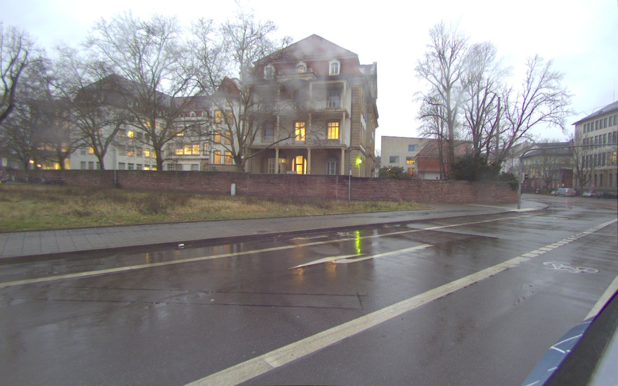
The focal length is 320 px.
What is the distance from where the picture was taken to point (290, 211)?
1523 cm

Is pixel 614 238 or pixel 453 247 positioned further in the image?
pixel 614 238

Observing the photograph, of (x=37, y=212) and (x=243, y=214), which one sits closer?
(x=37, y=212)

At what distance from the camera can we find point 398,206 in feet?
72.2

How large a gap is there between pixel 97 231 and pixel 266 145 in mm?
34642

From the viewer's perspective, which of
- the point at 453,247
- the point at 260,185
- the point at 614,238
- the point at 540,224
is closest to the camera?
the point at 453,247

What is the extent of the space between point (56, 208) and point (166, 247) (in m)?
7.03

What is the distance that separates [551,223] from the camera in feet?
50.2

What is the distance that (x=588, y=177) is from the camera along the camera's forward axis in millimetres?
73585

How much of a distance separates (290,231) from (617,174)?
3726 inches

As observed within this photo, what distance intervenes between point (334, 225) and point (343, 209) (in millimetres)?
5842

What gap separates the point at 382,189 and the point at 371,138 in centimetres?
2746

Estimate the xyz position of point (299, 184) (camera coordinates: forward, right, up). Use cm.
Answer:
(3142, -52, 48)

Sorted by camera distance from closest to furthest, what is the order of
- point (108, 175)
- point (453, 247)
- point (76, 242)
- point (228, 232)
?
point (76, 242) < point (453, 247) < point (228, 232) < point (108, 175)

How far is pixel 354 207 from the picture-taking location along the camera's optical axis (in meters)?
18.4

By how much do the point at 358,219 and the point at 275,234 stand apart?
5.35 metres

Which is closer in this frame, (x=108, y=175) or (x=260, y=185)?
(x=260, y=185)

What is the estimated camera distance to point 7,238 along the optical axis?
762 centimetres

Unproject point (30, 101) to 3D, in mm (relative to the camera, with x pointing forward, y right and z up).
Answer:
(36575, -31405, 9711)

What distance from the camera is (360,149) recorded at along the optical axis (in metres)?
43.0

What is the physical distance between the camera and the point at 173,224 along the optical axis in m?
10.6

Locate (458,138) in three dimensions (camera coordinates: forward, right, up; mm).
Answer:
(38200, 18400, 5814)

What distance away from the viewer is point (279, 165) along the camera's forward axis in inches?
1774
